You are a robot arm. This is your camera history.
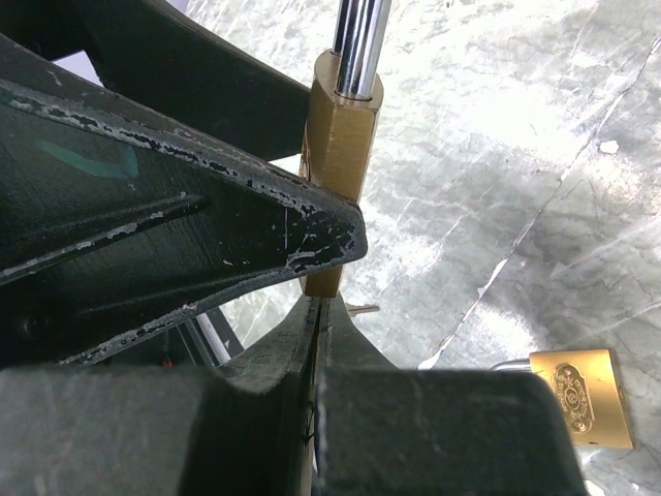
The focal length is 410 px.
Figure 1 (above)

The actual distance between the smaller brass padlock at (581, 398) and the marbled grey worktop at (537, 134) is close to 11.8cm.
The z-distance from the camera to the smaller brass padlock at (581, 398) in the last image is 16.0cm.
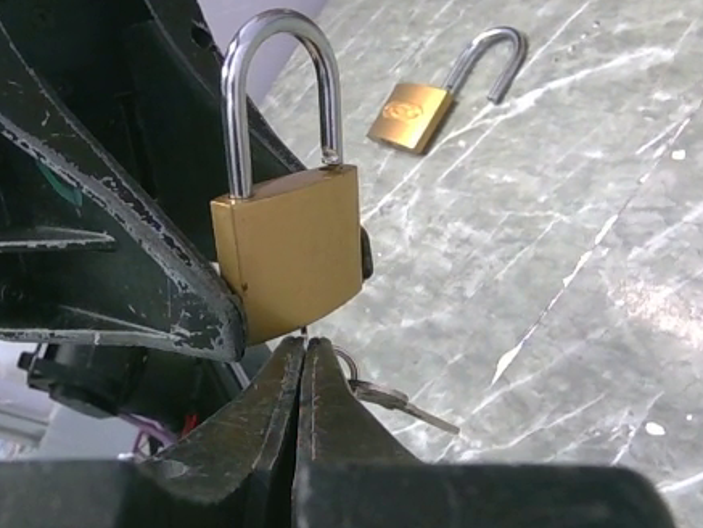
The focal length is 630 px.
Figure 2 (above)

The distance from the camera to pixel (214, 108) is 16.5cm.
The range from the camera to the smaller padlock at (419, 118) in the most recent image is 48.6cm.
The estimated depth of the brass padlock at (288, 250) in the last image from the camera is 13.2cm.
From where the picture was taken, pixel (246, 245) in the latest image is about 12.5cm away.
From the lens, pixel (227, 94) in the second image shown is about 12.3cm away.
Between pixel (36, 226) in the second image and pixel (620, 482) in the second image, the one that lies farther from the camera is pixel (36, 226) in the second image.
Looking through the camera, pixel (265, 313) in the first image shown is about 33.0cm away.
